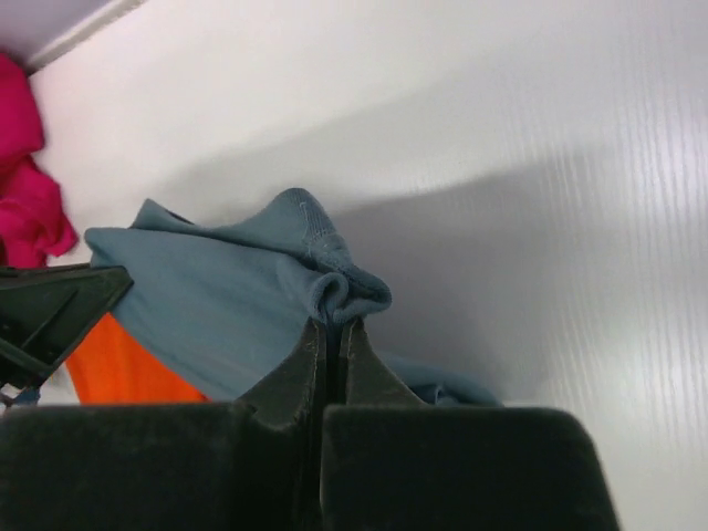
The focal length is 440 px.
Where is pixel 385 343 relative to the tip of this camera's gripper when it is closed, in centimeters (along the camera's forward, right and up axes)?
(17.7, 2.7, -3.7)

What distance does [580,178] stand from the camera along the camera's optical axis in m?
0.252

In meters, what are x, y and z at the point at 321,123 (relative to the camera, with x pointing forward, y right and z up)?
(0.323, -0.027, 0.108)

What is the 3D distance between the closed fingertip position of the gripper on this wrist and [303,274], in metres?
0.021

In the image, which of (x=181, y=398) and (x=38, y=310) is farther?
(x=181, y=398)

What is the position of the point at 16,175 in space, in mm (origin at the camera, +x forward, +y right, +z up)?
(492, -392, 106)

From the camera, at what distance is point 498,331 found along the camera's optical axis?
0.943ft

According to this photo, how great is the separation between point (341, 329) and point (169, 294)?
0.154 m

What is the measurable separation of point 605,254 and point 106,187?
0.457 meters

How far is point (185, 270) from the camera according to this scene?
22.7 centimetres

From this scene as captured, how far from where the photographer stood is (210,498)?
31mm

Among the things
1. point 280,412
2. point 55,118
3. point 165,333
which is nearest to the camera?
point 280,412

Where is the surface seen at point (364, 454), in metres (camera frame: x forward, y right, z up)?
(0.031, 0.001, -0.014)

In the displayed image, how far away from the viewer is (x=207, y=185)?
1.260 feet

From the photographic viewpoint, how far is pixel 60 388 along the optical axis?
1.826 feet

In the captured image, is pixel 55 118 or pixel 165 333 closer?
pixel 165 333

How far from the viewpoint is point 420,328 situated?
31.2 cm

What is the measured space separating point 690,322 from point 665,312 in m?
0.013

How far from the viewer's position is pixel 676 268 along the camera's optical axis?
0.780 feet

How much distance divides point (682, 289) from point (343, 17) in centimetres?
27.4

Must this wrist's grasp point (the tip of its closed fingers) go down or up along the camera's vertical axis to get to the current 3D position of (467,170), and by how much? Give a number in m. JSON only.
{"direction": "up", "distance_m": 0.082}

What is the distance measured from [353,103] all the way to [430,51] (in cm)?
6.3

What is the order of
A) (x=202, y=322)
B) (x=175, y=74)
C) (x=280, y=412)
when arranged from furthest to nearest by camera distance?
1. (x=175, y=74)
2. (x=202, y=322)
3. (x=280, y=412)

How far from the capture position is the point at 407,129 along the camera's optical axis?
0.965 ft

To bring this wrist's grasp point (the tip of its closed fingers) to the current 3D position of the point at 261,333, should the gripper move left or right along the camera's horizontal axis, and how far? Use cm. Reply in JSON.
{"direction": "left", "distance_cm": 3.3}

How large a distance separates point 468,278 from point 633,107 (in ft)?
0.440

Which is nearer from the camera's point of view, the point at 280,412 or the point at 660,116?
the point at 280,412
